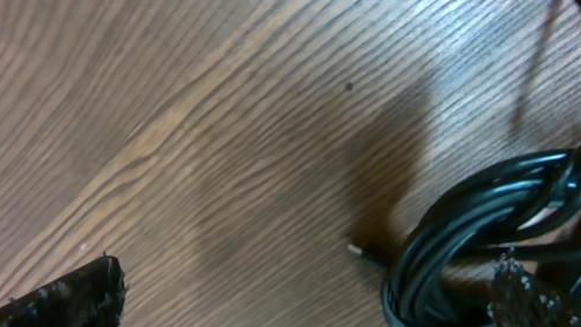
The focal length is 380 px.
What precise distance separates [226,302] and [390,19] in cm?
16.7

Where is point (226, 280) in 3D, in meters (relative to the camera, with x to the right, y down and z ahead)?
(-0.034, 0.063, 0.210)

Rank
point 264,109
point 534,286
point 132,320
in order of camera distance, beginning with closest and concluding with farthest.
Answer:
1. point 534,286
2. point 264,109
3. point 132,320

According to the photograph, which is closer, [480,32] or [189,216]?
[480,32]

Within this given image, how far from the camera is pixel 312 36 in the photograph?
0.168 m

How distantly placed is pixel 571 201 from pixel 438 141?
59 mm

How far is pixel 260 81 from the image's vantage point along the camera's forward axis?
0.178 meters

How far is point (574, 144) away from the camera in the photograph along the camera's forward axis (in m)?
0.151

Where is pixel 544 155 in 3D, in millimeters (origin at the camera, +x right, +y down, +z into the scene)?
(83, -3, 118)

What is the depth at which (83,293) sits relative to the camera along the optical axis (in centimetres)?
8.3

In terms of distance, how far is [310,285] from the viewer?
0.650 feet

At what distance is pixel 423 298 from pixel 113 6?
0.194 m

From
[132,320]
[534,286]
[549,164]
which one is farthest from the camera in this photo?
[132,320]

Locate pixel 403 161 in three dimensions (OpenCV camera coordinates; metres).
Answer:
(0.052, -0.001, 0.171)

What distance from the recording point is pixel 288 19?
0.168 m

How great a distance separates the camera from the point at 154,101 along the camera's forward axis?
0.195 metres

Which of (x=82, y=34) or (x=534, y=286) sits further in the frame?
(x=82, y=34)

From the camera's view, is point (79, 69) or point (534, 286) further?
point (79, 69)

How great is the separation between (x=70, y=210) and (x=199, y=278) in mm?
84

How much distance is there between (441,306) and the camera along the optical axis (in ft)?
0.523

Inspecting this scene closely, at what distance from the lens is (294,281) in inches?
7.87

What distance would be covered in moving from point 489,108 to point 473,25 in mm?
35

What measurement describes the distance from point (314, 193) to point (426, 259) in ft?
0.214
